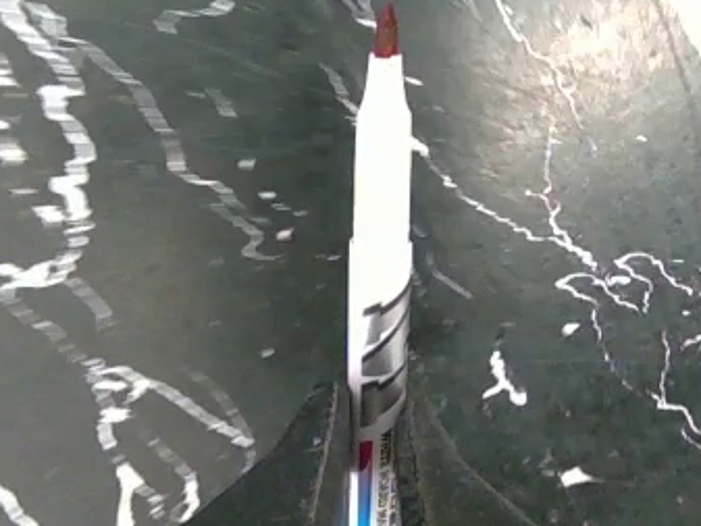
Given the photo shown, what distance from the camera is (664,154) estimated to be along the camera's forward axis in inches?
6.30

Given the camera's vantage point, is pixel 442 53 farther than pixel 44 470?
No

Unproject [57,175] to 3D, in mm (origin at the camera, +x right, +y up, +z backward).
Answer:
(-59, 18, -168)

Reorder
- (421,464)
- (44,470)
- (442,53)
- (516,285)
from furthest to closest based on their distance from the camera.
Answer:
(44,470) → (516,285) → (442,53) → (421,464)

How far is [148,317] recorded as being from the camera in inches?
7.14

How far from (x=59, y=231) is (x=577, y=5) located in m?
0.112

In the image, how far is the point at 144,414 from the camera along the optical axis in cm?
19.3

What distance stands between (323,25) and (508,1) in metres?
0.034

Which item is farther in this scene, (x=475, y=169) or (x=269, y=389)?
(x=269, y=389)

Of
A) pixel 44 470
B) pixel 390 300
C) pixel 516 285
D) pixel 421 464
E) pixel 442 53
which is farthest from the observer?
pixel 44 470

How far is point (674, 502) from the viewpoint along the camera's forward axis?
0.199m

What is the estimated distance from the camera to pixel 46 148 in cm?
16.5

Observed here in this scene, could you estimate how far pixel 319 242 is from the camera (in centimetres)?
17.2

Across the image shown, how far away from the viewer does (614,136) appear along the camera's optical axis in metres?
0.159

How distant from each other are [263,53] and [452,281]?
6.1 centimetres

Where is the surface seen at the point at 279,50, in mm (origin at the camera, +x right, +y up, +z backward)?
(-13, 40, -155)

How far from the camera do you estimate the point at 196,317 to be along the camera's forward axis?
0.181 m

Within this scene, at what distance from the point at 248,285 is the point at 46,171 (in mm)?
47

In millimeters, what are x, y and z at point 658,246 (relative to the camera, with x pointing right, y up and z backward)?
(65, 3, -169)

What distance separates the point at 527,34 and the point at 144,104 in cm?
7.4

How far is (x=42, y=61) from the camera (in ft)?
0.518

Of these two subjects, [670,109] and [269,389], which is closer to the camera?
[670,109]

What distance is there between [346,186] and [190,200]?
32mm
